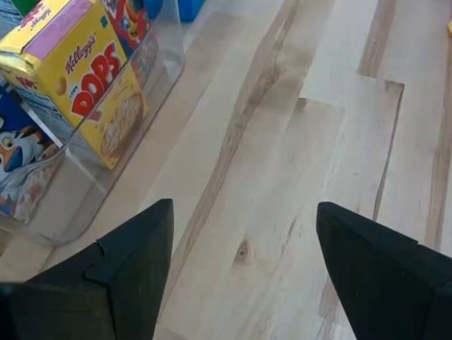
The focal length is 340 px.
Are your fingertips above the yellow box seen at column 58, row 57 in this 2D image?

no

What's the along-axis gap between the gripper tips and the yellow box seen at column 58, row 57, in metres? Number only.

0.119

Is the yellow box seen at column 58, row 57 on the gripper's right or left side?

left

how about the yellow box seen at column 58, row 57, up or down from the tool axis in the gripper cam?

up

